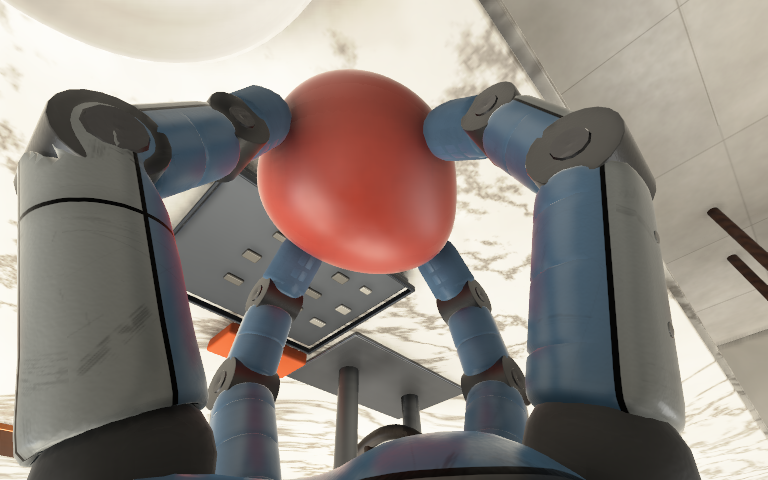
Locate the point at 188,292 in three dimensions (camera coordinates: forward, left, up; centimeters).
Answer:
(42.4, 22.6, -6.1)

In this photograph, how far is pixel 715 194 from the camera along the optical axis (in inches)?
61.20

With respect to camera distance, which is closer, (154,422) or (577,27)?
(154,422)

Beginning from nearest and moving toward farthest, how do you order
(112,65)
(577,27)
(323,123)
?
1. (323,123)
2. (112,65)
3. (577,27)

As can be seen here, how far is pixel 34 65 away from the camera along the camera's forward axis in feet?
0.83

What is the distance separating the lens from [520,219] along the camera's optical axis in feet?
1.20

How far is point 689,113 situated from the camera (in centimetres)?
129.8

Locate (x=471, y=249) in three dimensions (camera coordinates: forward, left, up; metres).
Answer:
(0.391, -0.093, -0.010)

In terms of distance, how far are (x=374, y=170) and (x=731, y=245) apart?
237.0 cm

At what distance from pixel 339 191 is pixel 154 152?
2.17 inches

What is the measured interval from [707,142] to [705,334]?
116.3cm

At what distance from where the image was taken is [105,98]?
0.06 meters

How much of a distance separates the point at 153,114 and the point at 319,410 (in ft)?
2.25

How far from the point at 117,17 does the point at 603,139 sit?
257mm

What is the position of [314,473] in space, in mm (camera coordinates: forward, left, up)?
(927, 176, -591)

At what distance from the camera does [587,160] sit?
0.06 m

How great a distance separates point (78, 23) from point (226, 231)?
0.19m

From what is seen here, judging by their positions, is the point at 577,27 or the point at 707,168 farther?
the point at 707,168

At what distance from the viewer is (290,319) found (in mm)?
141

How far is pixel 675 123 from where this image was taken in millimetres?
1323

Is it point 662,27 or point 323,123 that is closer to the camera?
point 323,123

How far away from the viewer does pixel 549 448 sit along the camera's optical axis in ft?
0.14

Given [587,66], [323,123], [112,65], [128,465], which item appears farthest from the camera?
[587,66]
